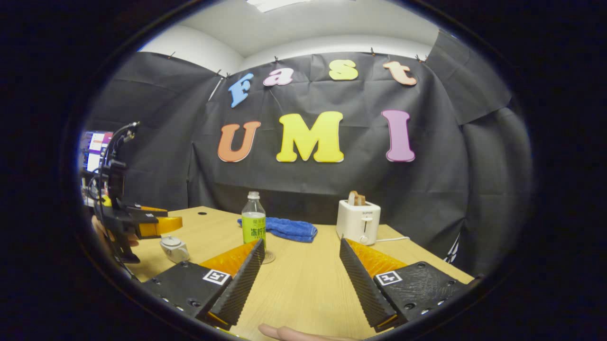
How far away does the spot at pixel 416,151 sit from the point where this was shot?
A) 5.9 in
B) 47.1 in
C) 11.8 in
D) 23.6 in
D
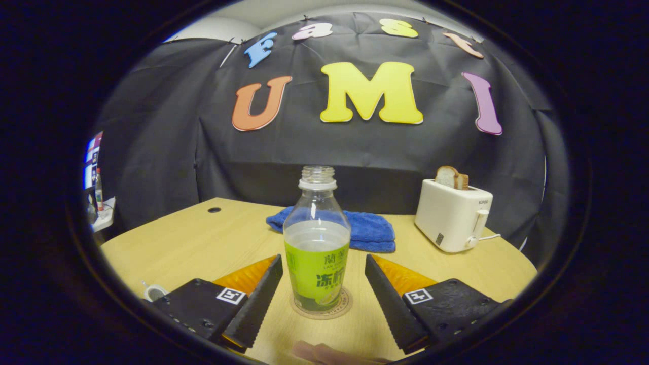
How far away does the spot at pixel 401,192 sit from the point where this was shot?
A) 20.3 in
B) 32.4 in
A
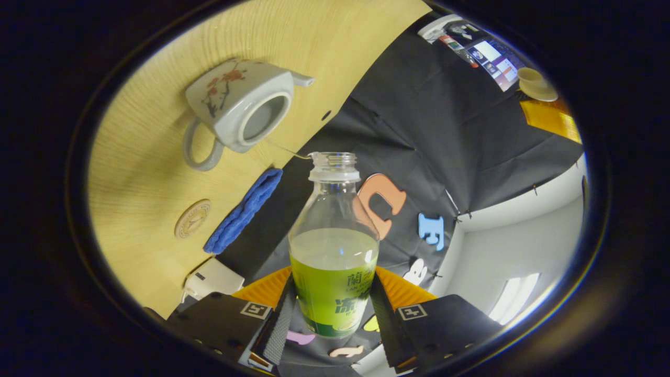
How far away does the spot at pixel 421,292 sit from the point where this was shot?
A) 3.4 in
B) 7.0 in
A
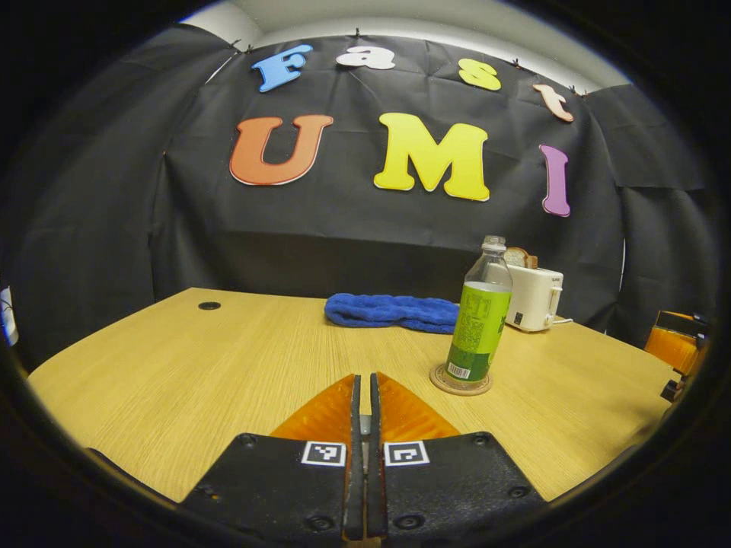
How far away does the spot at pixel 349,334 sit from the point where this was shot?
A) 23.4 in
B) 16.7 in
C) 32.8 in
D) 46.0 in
B
